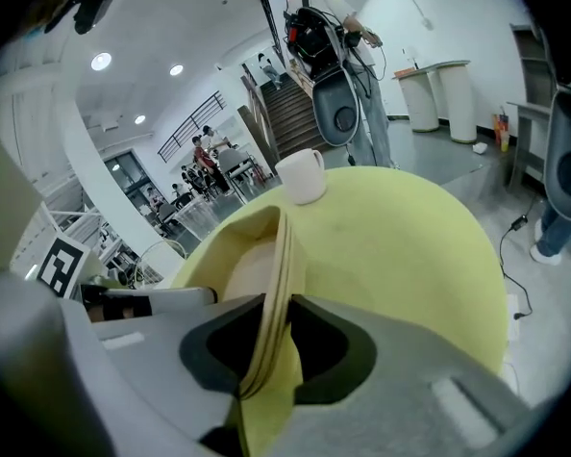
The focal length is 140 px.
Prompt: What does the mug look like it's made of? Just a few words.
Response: Probably glazed ceramic

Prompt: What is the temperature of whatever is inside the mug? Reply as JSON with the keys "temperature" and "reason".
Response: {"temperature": null, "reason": "A photo can't show how warm or cold the contents are."}

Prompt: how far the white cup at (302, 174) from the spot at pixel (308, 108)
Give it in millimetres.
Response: 3517 mm

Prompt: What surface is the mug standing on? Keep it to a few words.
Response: A rounded yellow-green tabletop

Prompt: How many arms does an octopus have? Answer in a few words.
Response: Eight arms

